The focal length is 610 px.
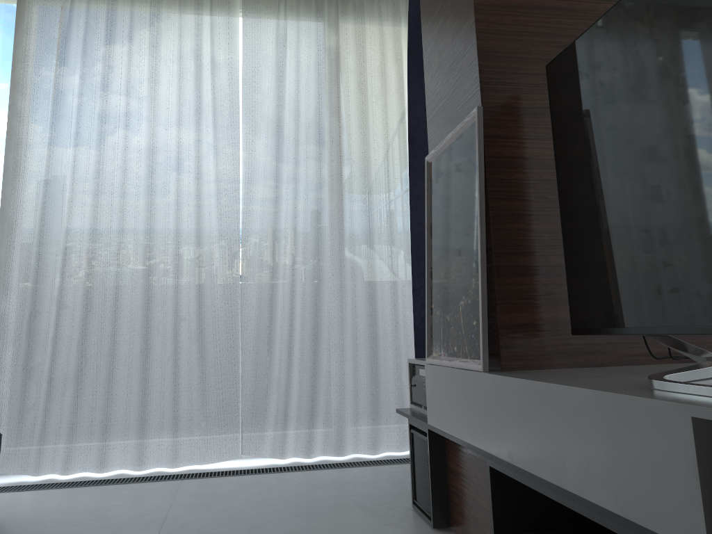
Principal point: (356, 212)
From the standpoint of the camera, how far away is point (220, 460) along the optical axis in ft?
9.67

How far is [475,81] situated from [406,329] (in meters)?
1.84

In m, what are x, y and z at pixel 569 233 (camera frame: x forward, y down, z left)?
(1.51, 0.05, -0.53)

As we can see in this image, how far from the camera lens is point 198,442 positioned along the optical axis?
9.67ft

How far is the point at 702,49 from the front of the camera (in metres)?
1.07

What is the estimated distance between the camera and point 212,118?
3251mm

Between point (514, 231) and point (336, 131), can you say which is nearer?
point (514, 231)

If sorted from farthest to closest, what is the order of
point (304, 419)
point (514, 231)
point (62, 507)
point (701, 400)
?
point (304, 419)
point (62, 507)
point (514, 231)
point (701, 400)

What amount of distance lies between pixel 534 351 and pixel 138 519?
59.3 inches

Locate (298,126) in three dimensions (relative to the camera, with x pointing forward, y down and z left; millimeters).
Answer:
(3332, -467, 311)

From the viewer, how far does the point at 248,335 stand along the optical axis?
3.09 m

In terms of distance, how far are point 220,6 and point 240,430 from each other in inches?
88.6

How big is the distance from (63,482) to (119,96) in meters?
1.88

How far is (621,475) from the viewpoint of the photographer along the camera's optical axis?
3.15 ft

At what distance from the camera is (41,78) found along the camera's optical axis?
3.15m

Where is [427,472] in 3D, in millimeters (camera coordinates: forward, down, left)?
(2001, 848, -232)

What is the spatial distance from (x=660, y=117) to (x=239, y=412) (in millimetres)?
2452

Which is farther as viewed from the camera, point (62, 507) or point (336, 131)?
point (336, 131)

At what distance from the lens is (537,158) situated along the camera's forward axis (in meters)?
1.68

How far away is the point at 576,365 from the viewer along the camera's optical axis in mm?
1584

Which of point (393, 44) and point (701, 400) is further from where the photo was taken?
point (393, 44)

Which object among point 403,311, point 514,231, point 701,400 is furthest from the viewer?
point 403,311

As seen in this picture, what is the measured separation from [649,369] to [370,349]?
1829 millimetres
